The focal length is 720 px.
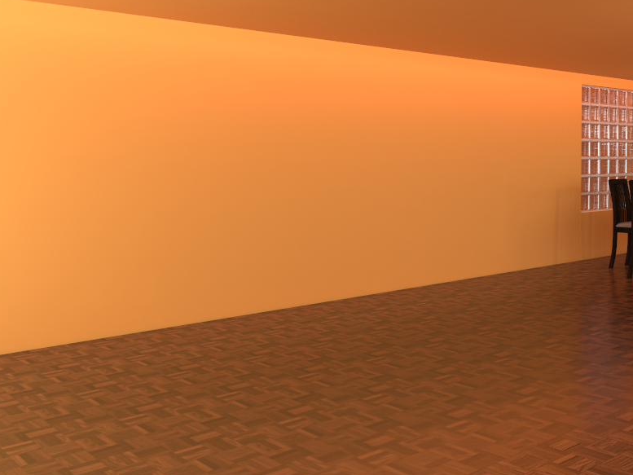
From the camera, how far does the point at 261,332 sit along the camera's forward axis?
13.6 feet

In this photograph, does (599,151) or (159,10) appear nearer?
(159,10)

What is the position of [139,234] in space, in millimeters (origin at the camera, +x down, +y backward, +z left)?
(-19, -4142, 1021)

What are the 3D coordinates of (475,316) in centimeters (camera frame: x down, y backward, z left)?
(49, -449, -98)

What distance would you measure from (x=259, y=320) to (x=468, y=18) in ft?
7.01

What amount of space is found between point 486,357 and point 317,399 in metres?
1.03

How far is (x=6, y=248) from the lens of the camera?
3.67 m

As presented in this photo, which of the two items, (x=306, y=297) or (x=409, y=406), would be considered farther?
(x=306, y=297)

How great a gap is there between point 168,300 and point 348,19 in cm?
191

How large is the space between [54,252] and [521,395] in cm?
246

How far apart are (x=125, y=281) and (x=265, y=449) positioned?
2018mm

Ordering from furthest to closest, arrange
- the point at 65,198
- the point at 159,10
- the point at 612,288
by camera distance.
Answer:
1. the point at 612,288
2. the point at 65,198
3. the point at 159,10

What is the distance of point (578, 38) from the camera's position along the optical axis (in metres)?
4.58

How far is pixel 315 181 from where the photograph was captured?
16.3 feet

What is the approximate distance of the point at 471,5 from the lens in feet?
11.8

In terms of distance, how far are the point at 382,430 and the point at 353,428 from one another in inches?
4.0

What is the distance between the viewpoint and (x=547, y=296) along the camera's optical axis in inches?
204

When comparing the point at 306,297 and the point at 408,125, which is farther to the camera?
the point at 408,125

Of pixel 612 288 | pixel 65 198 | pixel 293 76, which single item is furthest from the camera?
pixel 612 288

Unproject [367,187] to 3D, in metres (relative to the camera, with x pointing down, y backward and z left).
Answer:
(-0.36, -5.29, -0.37)

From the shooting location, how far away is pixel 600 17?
3.96 metres

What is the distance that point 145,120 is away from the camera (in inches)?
162

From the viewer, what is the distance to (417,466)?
87.3 inches
